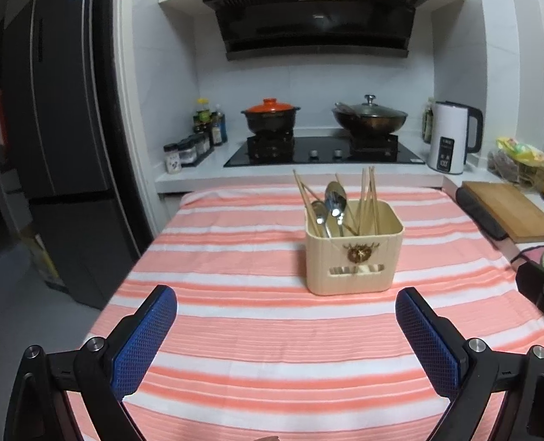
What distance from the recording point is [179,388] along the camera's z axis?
0.30 metres

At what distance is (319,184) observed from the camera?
810 mm

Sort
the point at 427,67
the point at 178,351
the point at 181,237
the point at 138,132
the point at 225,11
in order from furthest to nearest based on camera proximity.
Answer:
the point at 427,67 → the point at 225,11 → the point at 138,132 → the point at 181,237 → the point at 178,351

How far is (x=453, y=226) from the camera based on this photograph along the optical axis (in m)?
0.56

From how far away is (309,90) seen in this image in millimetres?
1189

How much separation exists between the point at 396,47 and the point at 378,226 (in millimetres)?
1014

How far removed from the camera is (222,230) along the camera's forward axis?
65.7 centimetres

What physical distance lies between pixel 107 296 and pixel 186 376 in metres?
1.21

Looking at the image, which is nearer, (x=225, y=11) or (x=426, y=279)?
(x=426, y=279)

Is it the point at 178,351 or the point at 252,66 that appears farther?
the point at 252,66

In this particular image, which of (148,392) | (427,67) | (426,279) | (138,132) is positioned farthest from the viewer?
(427,67)

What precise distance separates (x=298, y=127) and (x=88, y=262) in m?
1.30

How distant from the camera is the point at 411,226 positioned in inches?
23.25

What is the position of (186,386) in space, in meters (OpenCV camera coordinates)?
(-0.123, 0.235, 0.301)

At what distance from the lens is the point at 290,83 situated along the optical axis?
118.2 centimetres

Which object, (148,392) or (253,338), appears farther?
(253,338)

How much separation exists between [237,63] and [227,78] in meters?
0.10

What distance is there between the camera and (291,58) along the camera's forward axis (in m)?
1.11

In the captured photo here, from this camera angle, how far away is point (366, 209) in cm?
47.7

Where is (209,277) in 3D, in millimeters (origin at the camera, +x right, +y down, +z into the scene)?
(-124, 114, 504)

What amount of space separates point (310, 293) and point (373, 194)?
0.22 meters

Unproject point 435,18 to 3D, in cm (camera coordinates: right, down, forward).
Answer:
(81.0, -101.6, 82.4)

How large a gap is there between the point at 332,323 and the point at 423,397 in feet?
0.62
